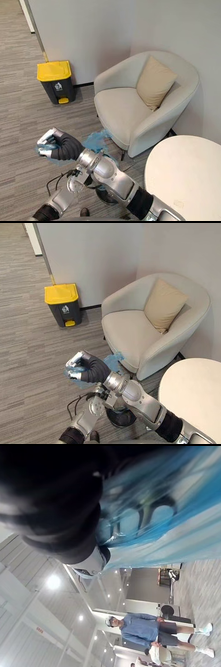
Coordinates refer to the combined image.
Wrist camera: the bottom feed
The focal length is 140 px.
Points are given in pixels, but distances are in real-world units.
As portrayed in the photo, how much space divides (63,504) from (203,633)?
112.41 inches

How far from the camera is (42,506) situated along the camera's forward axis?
4.7cm

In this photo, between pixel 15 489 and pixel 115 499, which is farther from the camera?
pixel 115 499

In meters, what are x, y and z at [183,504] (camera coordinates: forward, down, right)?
(0.088, -0.031, 0.043)

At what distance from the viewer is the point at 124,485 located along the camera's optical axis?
0.067m

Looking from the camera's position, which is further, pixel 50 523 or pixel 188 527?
pixel 188 527

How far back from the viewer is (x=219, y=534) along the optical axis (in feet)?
0.478

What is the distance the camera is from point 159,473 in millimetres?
67

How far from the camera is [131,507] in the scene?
8.3 centimetres

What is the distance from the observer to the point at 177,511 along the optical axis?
9.2cm

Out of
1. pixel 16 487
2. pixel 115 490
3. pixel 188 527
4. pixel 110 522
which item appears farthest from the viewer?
pixel 188 527

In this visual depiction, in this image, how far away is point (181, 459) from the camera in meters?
0.066

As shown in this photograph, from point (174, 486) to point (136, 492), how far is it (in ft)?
0.071

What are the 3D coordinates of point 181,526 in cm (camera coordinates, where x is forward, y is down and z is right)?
(14.6, -3.0, 7.0)

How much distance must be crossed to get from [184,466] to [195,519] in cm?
7.7

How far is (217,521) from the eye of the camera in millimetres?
136
